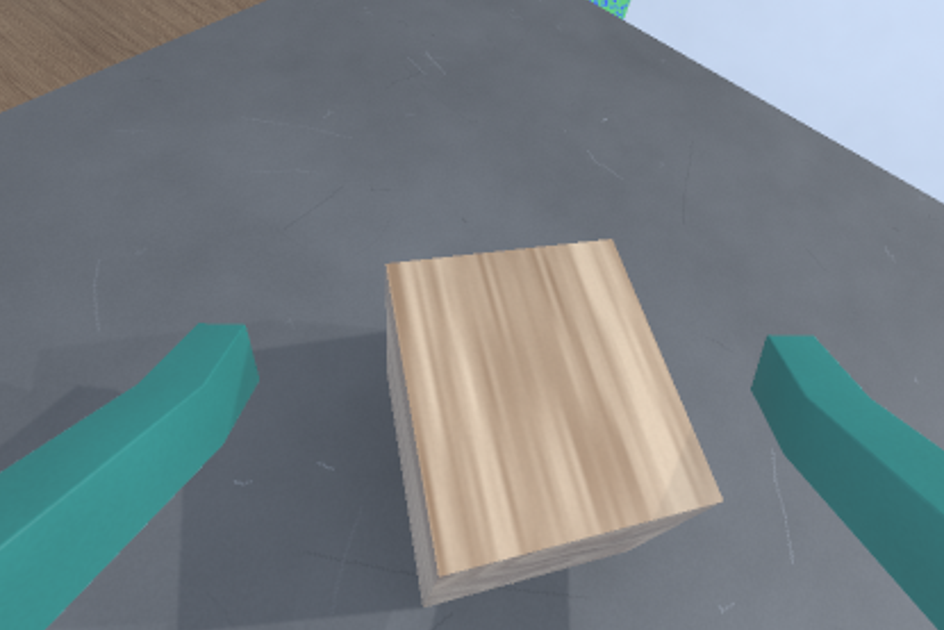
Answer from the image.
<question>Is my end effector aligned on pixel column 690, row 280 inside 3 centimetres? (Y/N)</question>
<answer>N</answer>
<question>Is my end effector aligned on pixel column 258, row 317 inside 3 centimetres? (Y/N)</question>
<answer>N</answer>
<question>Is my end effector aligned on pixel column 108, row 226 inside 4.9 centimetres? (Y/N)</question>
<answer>N</answer>
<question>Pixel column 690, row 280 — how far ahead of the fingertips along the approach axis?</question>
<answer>6.6 centimetres ahead.</answer>
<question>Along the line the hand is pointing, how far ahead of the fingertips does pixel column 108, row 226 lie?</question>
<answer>About 5.1 centimetres along the axis.</answer>
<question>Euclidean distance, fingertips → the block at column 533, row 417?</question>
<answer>Around 2.0 centimetres to the block at column 533, row 417.</answer>
